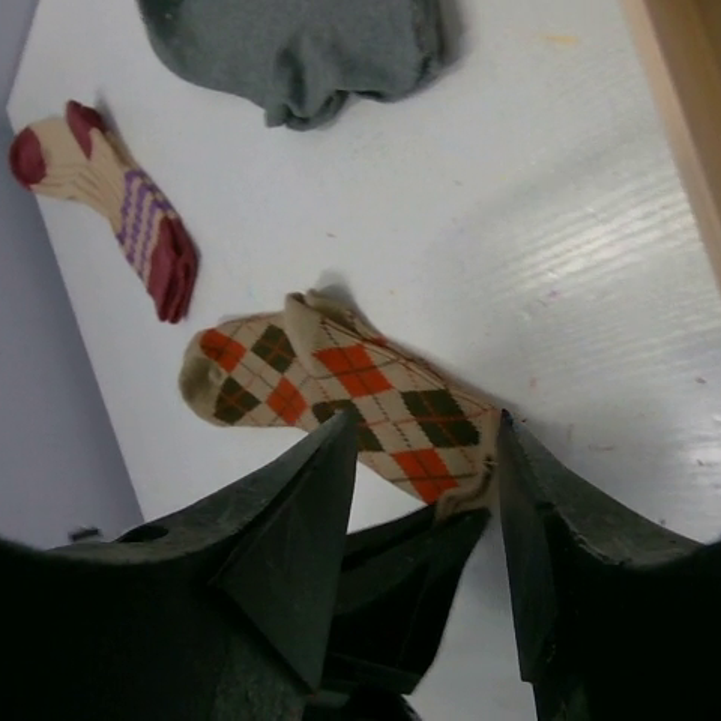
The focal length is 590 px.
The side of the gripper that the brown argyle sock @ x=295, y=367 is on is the left.
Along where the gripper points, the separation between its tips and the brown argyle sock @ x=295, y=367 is 0.152 m.
